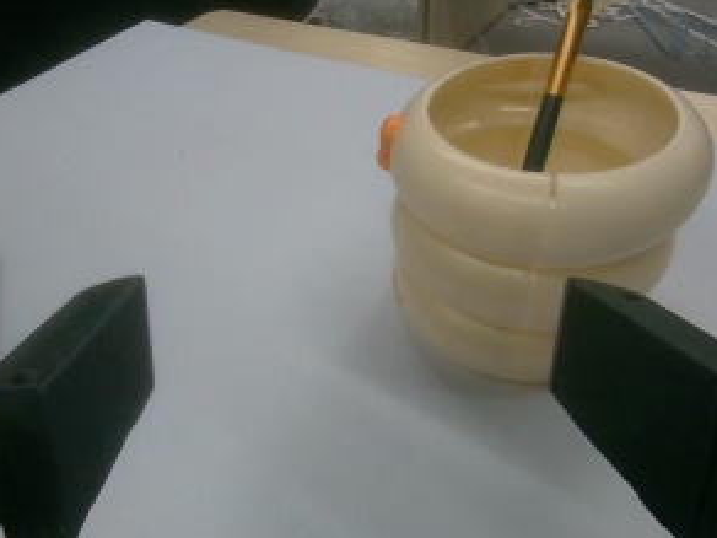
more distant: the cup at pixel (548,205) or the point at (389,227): The point at (389,227).
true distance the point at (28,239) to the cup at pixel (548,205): 300mm.
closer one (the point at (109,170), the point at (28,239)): The point at (28,239).
